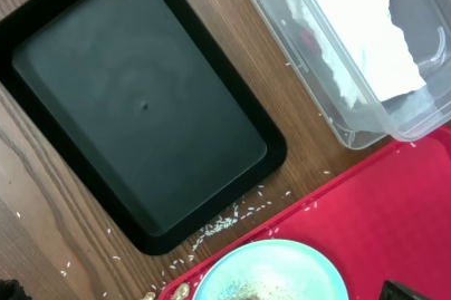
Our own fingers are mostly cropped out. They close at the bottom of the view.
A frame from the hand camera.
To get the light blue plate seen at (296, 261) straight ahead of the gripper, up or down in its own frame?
Down
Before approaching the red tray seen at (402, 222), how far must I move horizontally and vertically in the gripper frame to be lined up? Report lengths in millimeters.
Right: 239 mm, then down: 174 mm
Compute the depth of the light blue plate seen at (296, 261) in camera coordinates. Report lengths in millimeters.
Approximately 420 mm
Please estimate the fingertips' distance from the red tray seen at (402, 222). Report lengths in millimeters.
Approximately 415 mm
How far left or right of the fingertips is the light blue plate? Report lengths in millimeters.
Right: 108 mm
